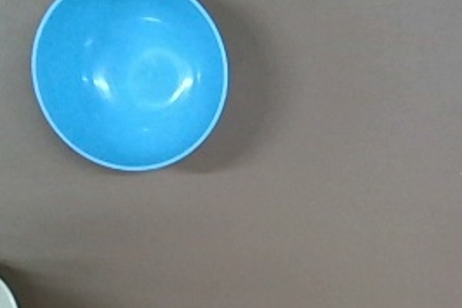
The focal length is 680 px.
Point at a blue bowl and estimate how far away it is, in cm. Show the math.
Position in the image: (129, 61)
Edge pixels: (33, 70), (226, 70)
Size in pixels = 226 - 33 = 193 px
Actual size ≈ 13.4 cm
Distance from the camera = focal length · actual size / size in pixels = 680 · 13.4 / 193 = 47.2 cm
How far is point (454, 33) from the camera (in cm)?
51.6
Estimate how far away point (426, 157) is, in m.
0.54
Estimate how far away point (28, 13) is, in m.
0.51
